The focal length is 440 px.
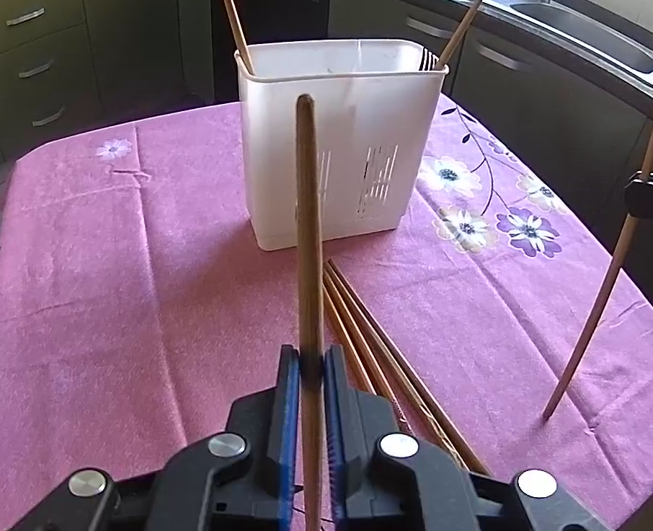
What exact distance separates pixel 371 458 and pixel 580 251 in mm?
414

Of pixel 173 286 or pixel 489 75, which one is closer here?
pixel 173 286

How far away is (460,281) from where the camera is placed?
1.195 feet

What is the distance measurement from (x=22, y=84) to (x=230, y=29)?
2.703 ft

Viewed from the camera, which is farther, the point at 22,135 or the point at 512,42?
the point at 22,135

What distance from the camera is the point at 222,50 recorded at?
146.9 cm

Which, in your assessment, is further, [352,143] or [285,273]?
[285,273]

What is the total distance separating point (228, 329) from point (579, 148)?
0.746 m

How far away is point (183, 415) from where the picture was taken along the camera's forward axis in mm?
266

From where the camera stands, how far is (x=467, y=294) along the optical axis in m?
0.354

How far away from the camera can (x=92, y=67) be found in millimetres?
1458

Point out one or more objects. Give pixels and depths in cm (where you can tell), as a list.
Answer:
- white slotted utensil holder [339,147]: 30.4 cm
- sink [587,32]: 89.6 cm
- pink flowered cloth [140,270]: 34.1 cm
- wooden chopstick [308,241]

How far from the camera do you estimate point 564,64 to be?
0.660 m

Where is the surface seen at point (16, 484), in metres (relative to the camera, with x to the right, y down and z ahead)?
(-0.200, 0.145, 0.210)

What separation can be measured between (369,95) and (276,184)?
0.300 feet

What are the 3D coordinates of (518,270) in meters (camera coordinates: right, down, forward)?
(0.176, 0.005, 0.379)

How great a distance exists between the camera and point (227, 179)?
0.427 meters

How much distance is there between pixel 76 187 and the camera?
1.326 ft
